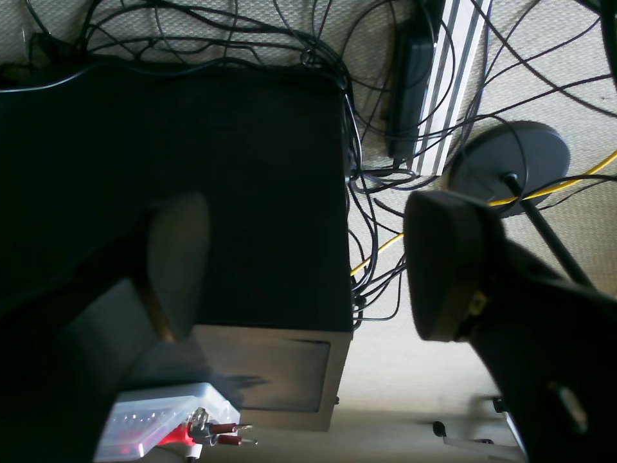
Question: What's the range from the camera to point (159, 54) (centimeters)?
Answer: 58.8 cm

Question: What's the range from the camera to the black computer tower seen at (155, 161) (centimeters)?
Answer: 38.2 cm

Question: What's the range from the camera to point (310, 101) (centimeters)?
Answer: 49.1 cm

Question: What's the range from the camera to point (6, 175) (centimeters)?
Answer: 36.1 cm

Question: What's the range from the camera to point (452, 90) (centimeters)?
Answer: 55.1 cm

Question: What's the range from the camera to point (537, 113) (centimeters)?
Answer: 60.5 cm

